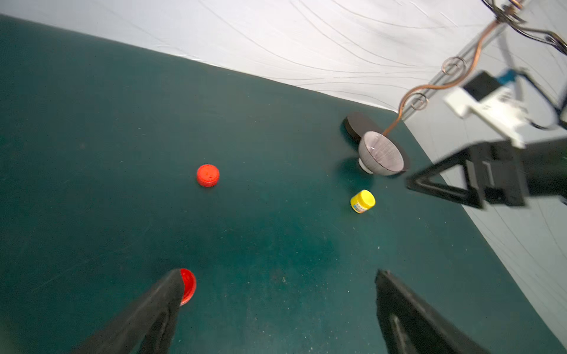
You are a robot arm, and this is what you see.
To line up with the small yellow paint jar at pixel (363, 201), the gripper must shift right.
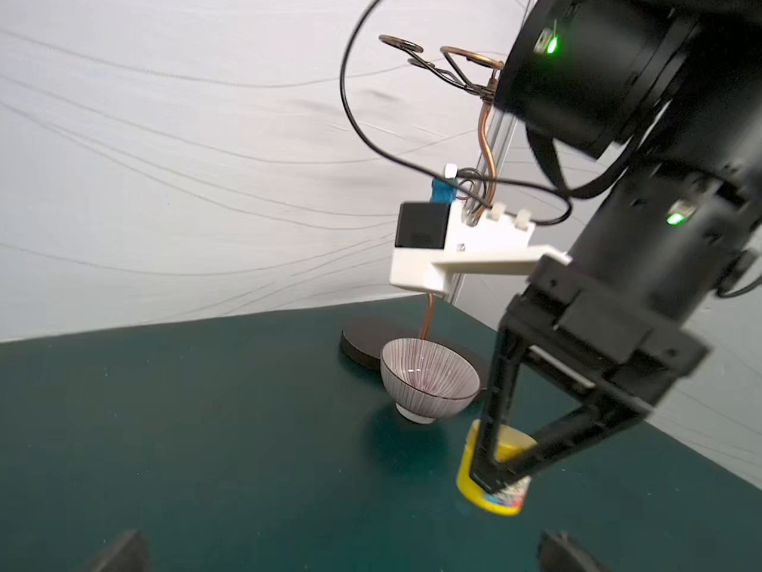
To line up with the striped bowl at pixel (438, 376), the gripper must shift right.
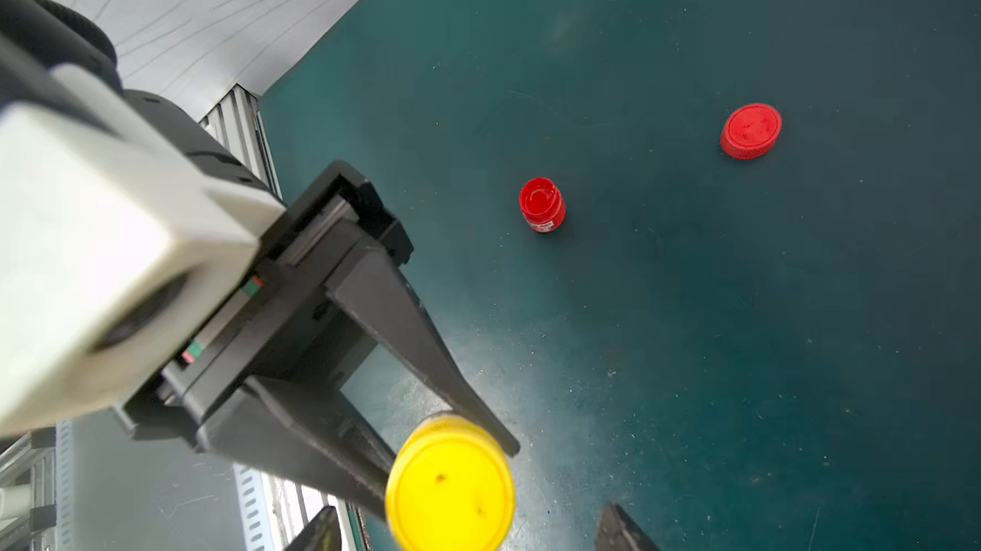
To line up with the red paint jar at pixel (541, 200), the gripper must shift right.
